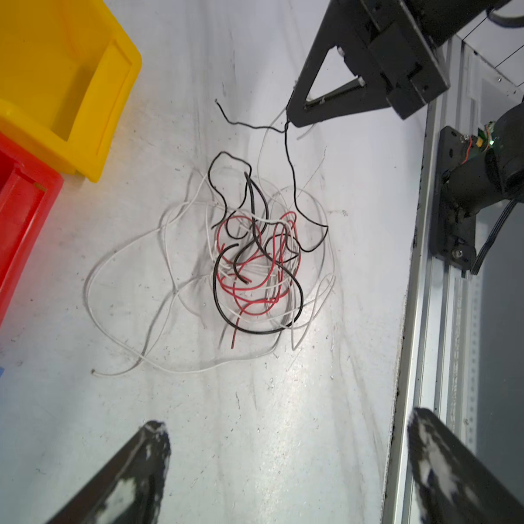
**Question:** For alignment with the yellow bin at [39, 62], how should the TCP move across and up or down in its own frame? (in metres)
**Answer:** It's 0.193 metres to the left and 0.117 metres up.

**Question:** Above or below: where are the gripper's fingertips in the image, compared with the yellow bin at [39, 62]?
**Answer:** In the image, the gripper's fingertips are below the yellow bin at [39, 62].

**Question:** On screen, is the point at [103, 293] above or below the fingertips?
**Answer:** In the camera image, the point at [103, 293] is above the fingertips.

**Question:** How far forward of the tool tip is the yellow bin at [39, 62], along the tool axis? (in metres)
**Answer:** It's 0.227 metres.

